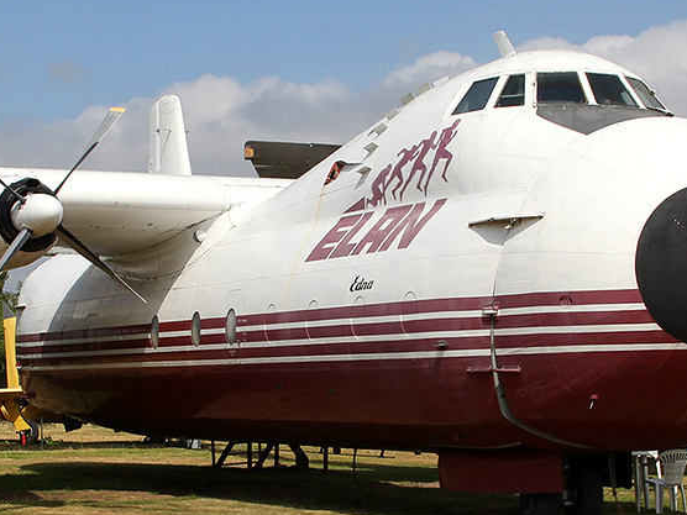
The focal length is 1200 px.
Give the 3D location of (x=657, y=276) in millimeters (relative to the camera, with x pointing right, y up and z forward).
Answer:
(2976, -184, 11606)

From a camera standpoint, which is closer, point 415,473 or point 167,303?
point 167,303

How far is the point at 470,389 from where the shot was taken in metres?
12.7

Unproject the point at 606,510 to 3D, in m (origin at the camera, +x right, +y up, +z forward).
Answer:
(3.34, -3.24, 15.39)

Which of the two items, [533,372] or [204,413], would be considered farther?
[204,413]

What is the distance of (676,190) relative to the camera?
1183cm

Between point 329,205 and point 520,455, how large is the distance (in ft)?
14.4

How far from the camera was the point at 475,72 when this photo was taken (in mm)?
14212

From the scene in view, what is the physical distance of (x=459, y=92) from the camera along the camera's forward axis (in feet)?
46.3

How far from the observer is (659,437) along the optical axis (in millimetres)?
12406

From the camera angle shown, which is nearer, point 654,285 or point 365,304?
point 654,285

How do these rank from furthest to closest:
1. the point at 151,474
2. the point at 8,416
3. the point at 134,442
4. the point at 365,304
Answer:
the point at 134,442 → the point at 8,416 → the point at 151,474 → the point at 365,304

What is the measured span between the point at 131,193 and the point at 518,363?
743cm

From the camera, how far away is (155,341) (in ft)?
59.2

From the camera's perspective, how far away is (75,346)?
20396 millimetres

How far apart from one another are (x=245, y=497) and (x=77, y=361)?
4532 mm

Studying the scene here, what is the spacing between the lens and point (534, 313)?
39.8 feet

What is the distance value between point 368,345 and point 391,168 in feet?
7.47

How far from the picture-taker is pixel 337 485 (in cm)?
1959

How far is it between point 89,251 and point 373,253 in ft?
20.9

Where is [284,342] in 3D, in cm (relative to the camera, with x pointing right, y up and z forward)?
(-75, -109, 1519)

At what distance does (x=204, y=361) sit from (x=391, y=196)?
4120 millimetres

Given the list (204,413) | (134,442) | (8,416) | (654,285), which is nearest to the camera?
(654,285)
